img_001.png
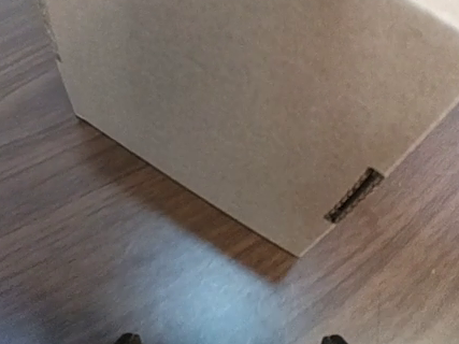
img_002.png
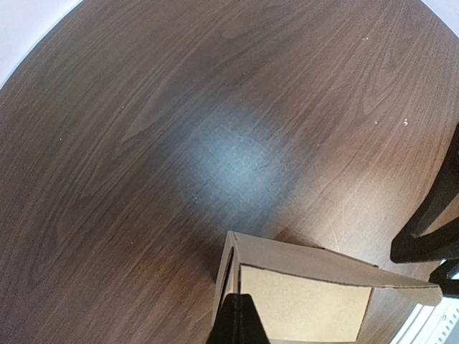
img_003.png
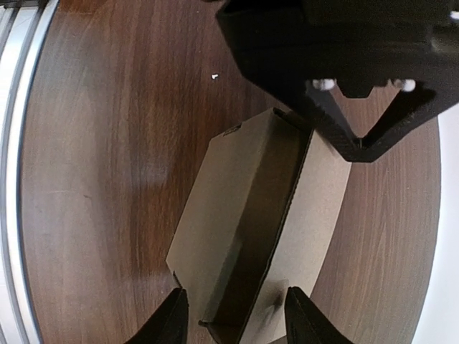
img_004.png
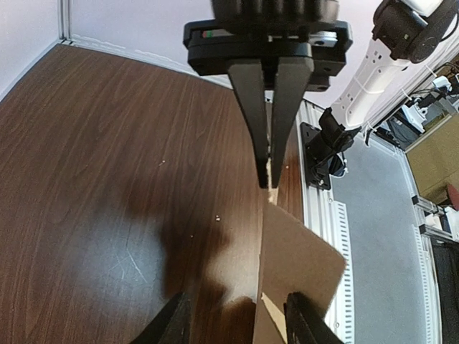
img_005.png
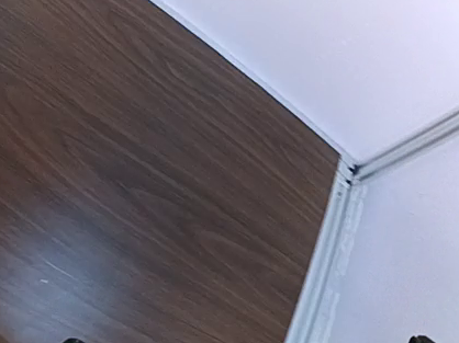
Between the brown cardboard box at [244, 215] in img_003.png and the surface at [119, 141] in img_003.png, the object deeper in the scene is the surface at [119, 141] in img_003.png.
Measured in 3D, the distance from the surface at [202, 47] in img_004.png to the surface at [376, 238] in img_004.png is 60.8 centimetres.
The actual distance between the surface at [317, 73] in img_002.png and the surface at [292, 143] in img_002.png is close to 10.1 centimetres.
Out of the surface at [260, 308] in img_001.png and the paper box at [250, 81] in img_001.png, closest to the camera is the paper box at [250, 81] in img_001.png.
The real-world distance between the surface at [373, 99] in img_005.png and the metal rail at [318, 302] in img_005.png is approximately 30.5 centimetres.
